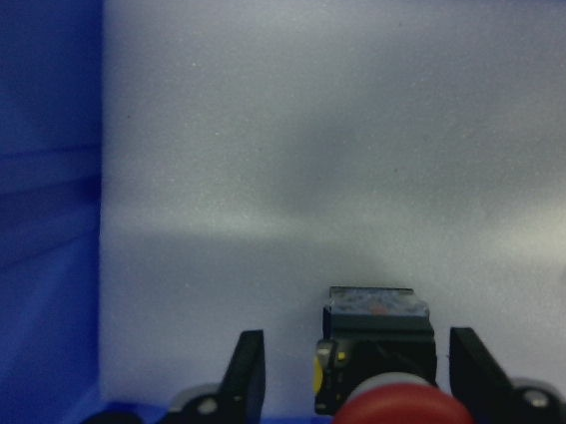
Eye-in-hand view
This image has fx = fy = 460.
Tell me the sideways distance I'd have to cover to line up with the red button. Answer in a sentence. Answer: The horizontal offset in the image from the tool tip to the red button is 0.7 centimeters to the right.
